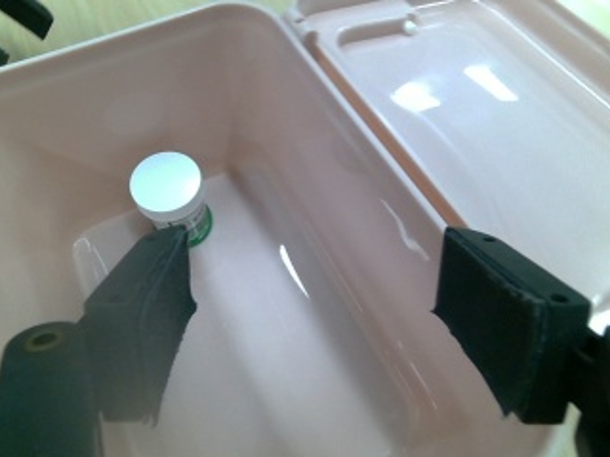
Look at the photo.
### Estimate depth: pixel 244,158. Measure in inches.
11.7 inches

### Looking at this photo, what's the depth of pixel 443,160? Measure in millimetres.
309 millimetres

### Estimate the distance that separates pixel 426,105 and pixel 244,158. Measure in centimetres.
15.1 centimetres

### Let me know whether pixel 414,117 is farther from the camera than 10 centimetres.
Yes

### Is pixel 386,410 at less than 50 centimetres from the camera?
Yes

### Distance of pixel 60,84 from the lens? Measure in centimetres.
18.8 centimetres

